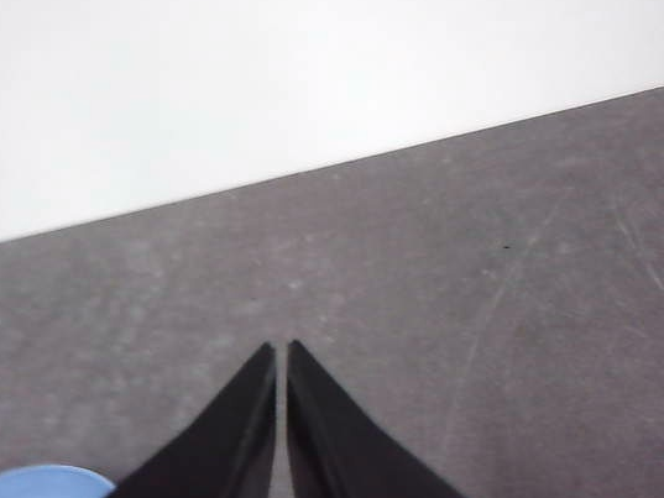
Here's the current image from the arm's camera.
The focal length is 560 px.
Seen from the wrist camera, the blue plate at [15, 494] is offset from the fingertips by 16 cm left.
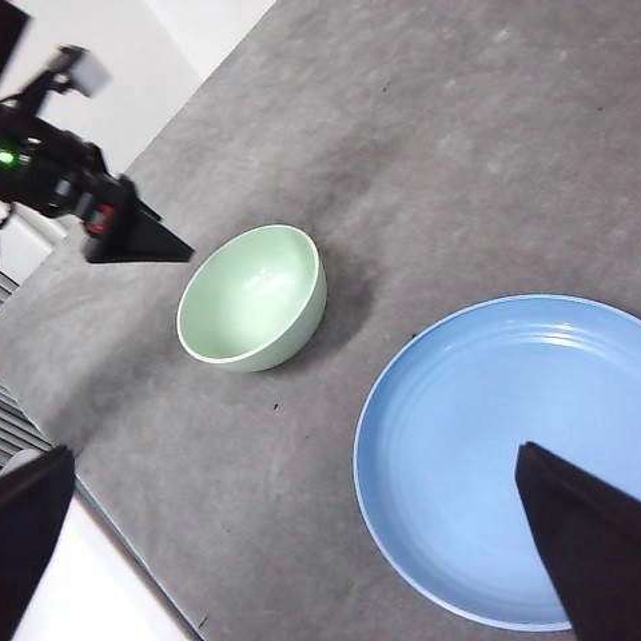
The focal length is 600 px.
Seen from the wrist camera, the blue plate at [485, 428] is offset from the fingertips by 12 cm right.
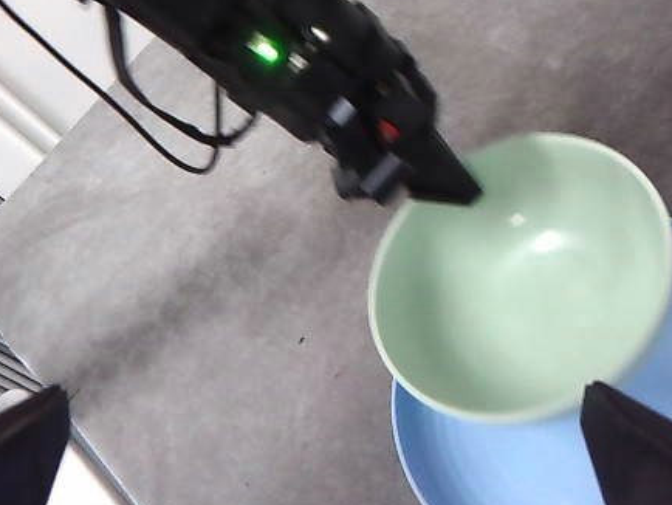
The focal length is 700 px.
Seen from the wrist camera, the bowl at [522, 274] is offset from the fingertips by 10 cm right.
